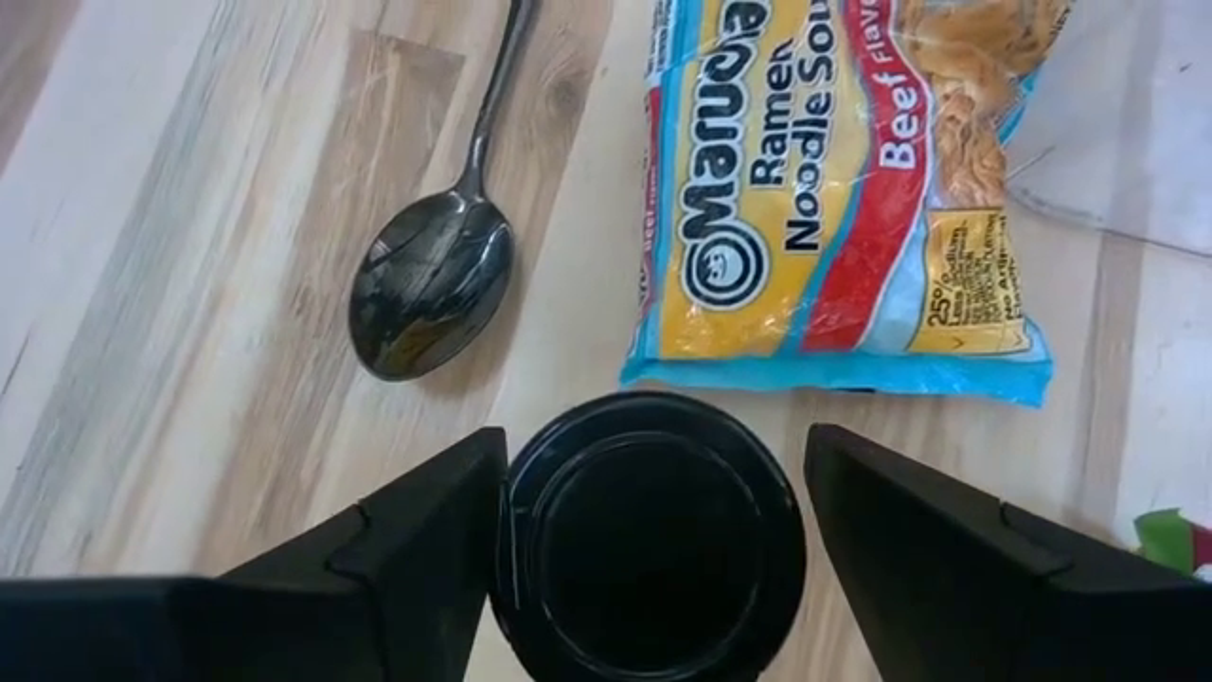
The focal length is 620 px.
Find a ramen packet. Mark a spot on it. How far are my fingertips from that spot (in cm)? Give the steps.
Where the fingertips would meet: pixel (666, 455), depth ≈ 11.0 cm
Ramen packet: pixel (830, 268), depth ≈ 15.6 cm
Forward = object depth - fingertip depth = 15.6 - 11.0 = 4.6 cm
Right of the fingertips ≈ 4.6 cm
Down from the fingertips ≈ -3.9 cm
Straight-line distance = √(forward² + right² + down²) = √(4.6² + 4.6² + (-3.9)²) = 7.6 cm
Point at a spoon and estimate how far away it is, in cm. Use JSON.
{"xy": [430, 283], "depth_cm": 16.4}
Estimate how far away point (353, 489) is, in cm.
18.4
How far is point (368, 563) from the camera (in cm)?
6.0
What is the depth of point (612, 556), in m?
0.086
